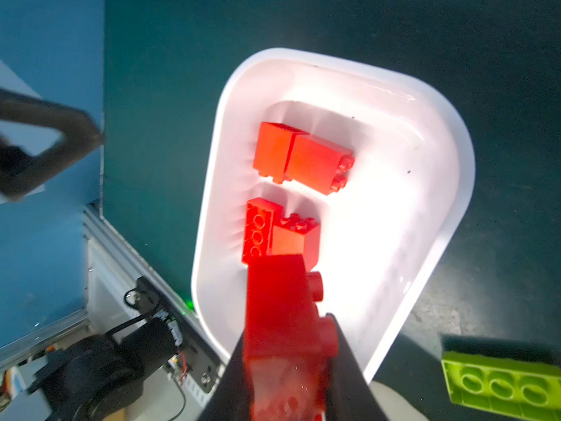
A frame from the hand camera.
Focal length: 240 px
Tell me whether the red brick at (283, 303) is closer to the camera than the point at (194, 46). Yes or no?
yes
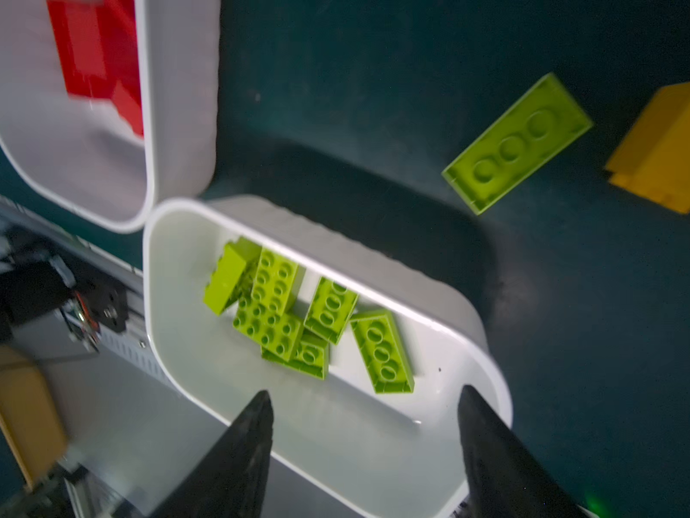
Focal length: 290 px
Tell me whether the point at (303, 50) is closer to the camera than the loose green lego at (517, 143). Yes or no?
no
